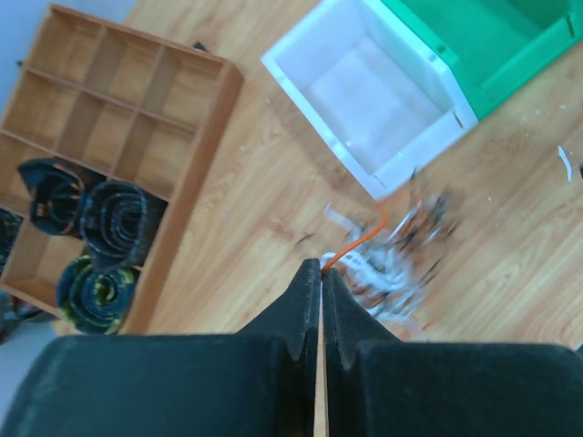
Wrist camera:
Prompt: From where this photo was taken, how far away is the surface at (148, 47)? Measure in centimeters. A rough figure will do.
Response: Roughly 51 centimeters.

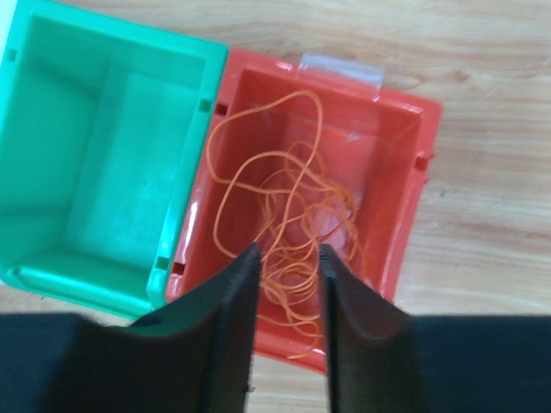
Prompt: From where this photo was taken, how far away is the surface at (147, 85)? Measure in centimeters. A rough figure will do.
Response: Roughly 29 centimeters.

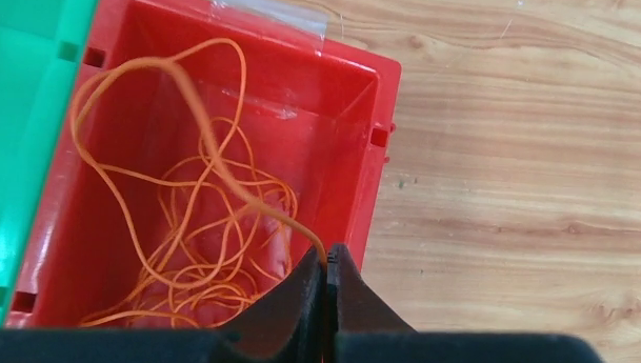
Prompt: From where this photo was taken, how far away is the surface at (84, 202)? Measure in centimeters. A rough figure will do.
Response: Roughly 18 centimeters.

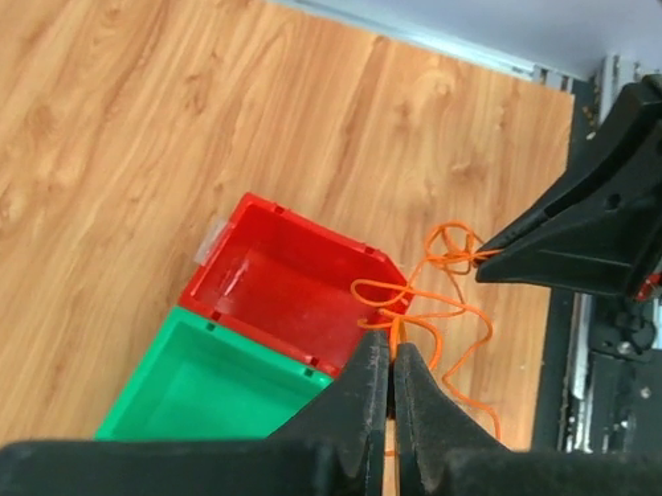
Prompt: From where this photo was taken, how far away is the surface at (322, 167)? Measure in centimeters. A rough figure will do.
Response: Roughly 63 centimeters.

